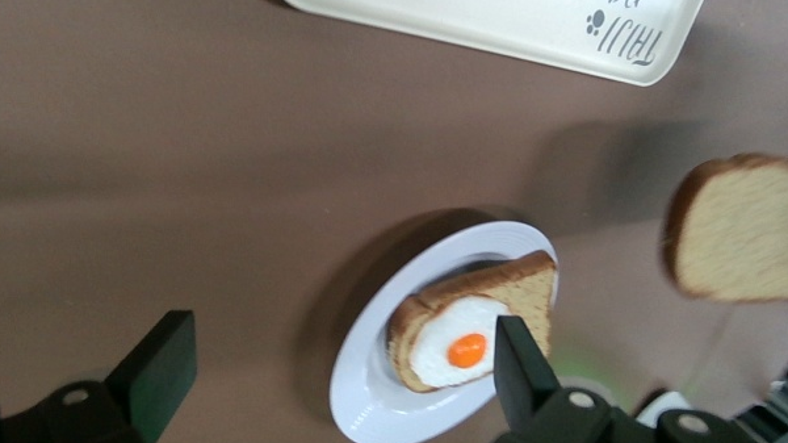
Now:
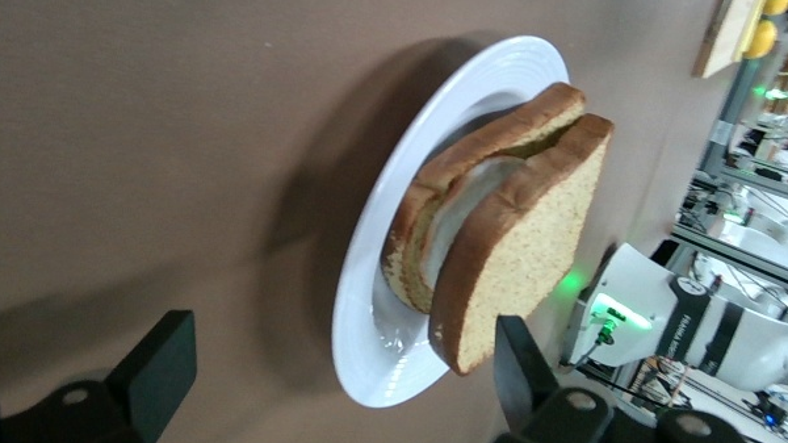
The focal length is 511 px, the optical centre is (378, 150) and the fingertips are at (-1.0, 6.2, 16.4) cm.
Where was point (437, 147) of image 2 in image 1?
[437, 278]
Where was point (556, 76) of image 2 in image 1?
[539, 247]
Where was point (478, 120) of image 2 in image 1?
[474, 264]
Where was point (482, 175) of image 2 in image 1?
[461, 306]
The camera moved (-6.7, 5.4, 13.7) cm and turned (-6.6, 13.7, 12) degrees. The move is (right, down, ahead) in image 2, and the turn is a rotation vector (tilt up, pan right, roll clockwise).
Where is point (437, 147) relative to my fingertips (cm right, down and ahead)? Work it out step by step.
Match in image 1: (437, 278)
Lens distortion: small
Without the rotation = (437, 278) rotated by (6.6, -13.7, -12) degrees = (334, 215)
Disparity in x = 334 − 437 = -103 px
Pixels from centre = 334 − 378 = -44 px
Depth = (focal length × move right − pixels from centre × move ahead) ÷ disparity = (511 × (-6.7) − (-44) × 13.7) ÷ (-103) = (-3423.7 − (-602.8)) ÷ (-103) = -2820.9 ÷ (-103) = 27.4 cm
Right of the camera = (x − centre x) × depth ÷ focal length = (437 − 378) × 27.4 ÷ 511 = 3.2 cm
Down from the camera = (y − centre y) × depth ÷ focal length = (147 − 150) × 27.4 ÷ 511 = -0.2 cm
Offset = (right, down, depth) − fingertips = (3.2, -0.2, 27.4) − (-1.0, 6.2, 16.4) = (4.2, -6.4, 11.0) cm
Between the fingers? no
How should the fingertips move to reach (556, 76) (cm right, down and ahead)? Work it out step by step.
Match in image 1: (539, 247)
Lens distortion: small
Without the rotation = (539, 247) rotated by (6.6, -13.7, -12) degrees = (421, 163)
Disparity in x = 421 − 556 = -135 px
Pixels from centre = 421 − 378 = 43 px
Depth = (focal length × move right − pixels from centre × move ahead) ÷ disparity = (511 × (-6.7) − 43 × 13.7) ÷ (-135) = (-3423.7 − 589.1) ÷ (-135) = -4012.8 ÷ (-135) = 29.7 cm
Right of the camera = (x − centre x) × depth ÷ focal length = (556 − 378) × 29.7 ÷ 511 = 10.3 cm
Down from the camera = (y − centre y) × depth ÷ focal length = (76 − 150) × 29.7 ÷ 511 = -4.3 cm
Offset = (right, down, depth) − fingertips = (10.3, -4.3, 29.7) − (-1.0, 6.2, 16.4) = (11.3, -10.5, 13.3) cm
Between the fingers? no
